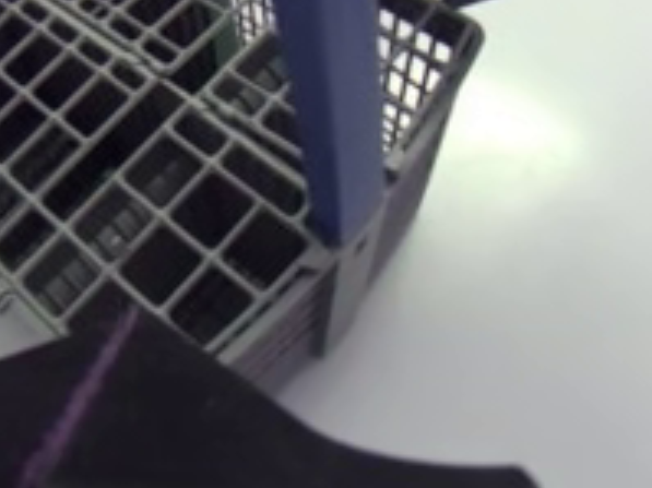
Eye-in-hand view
camera to the spot at pixel (345, 60) distance pls
a: 7.2 cm b: 13.5 cm
-> b
I need to know: is the spot at pixel (460, 358) nearer the camera than the spot at pixel (103, 11) is?
a: No b: Yes
-> a
Would you say the spot at pixel (414, 217) sits under 64 cm away from the camera?
a: Yes b: No
-> a
